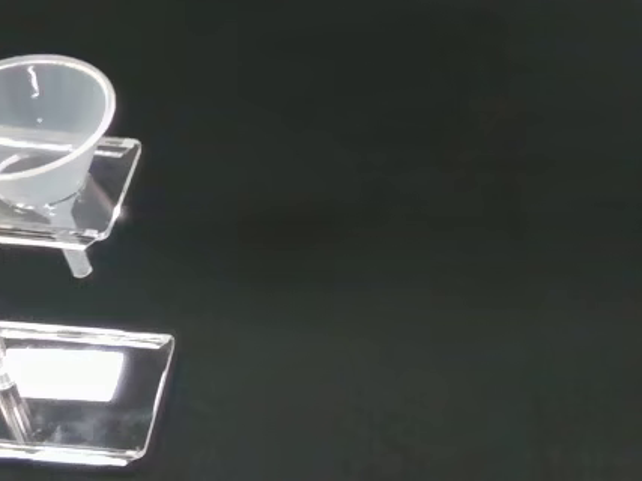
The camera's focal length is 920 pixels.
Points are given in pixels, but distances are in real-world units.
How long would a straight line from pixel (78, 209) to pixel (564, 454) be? 32.2 cm
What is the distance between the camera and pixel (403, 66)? 86.2 cm
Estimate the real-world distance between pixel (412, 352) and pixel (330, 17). 43.6 cm
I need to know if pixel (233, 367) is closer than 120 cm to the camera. yes
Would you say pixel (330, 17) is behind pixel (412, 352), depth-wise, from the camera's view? yes
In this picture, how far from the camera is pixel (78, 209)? 44.2 cm
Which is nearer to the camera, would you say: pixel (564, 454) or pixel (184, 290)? pixel (564, 454)
